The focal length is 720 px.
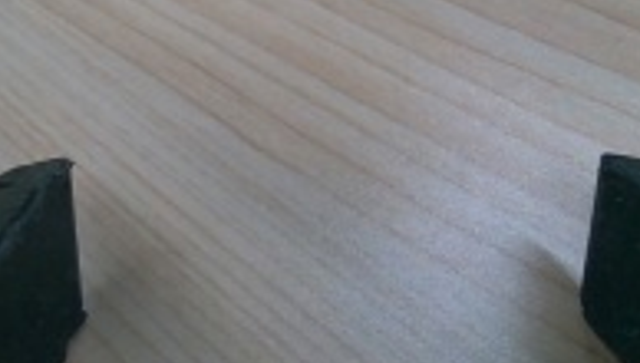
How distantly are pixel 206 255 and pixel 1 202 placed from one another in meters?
0.037

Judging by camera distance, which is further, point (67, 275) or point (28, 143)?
point (28, 143)

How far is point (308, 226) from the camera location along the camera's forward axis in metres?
0.111

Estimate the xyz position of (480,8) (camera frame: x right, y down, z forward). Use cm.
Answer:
(2.9, -3.2, 13.2)

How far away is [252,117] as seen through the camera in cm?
11.9

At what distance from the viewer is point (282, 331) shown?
103mm

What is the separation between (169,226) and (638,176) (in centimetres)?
6.5

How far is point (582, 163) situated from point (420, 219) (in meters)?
0.029

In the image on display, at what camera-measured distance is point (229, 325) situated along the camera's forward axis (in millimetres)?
103

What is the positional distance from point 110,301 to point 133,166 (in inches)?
0.88

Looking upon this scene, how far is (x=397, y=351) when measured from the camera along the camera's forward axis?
0.338 feet

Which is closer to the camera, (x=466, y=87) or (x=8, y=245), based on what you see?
(x=8, y=245)

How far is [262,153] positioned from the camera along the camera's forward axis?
0.116 meters

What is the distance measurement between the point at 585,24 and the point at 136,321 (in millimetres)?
93

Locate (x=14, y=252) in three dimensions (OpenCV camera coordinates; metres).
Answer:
(-0.031, 0.007, 0.071)

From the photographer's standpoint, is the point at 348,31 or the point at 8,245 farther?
the point at 348,31

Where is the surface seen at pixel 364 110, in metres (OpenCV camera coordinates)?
(0.007, -0.012, 0.121)

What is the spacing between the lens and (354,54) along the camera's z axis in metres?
0.126

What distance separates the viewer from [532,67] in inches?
4.99

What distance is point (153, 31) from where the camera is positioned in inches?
4.94
